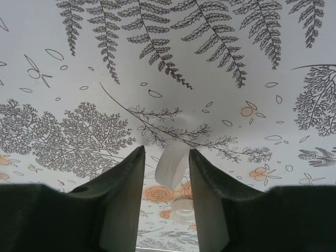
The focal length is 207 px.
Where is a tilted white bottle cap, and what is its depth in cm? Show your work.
Pixel: (173, 162)
Edge pixels: (162, 185), (183, 143)
Span in the image = √((183 − 162)² + (185 − 143)²) = 47 px
True span ≈ 3.4 cm
Distance from the camera = focal length × true span ÷ span in the image = 207 × 3.4 ÷ 47 = 15.0 cm
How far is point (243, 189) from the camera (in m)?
0.075
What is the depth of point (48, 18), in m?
0.102
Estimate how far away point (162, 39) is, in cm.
10.5
